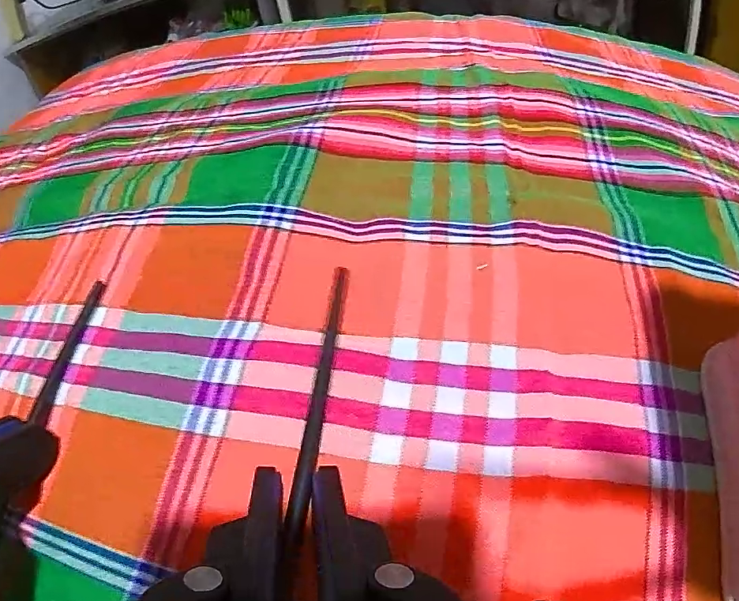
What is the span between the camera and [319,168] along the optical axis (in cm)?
20.4

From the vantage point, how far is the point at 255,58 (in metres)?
0.349

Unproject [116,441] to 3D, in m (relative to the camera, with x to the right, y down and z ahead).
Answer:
(-0.078, 0.043, 0.132)

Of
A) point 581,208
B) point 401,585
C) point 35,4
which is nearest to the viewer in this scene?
point 401,585

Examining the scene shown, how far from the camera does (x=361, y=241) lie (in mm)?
177

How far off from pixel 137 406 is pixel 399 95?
19.7cm

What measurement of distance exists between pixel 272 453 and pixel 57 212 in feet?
0.607

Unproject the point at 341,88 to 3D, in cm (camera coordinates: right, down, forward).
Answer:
(-1.2, -11.8, 25.3)

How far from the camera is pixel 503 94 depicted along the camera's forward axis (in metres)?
0.233

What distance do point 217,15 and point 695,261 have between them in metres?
1.155

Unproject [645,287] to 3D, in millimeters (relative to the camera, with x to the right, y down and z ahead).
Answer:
(100, -7, 156)

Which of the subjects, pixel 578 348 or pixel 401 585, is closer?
pixel 401 585

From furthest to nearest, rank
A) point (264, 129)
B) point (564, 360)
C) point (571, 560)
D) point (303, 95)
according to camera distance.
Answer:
point (303, 95)
point (264, 129)
point (564, 360)
point (571, 560)

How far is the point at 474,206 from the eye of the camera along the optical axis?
185 mm

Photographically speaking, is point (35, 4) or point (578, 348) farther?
point (35, 4)

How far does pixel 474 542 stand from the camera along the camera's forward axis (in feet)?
0.357

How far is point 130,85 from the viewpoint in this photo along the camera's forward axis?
1.177 feet

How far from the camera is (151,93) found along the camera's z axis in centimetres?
32.5

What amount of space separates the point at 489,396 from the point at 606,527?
0.051 meters

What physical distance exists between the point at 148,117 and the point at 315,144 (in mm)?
136

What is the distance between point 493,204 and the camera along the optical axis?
7.29 inches

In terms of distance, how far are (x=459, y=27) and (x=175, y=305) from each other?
1.081 ft

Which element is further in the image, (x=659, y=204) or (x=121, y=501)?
(x=659, y=204)
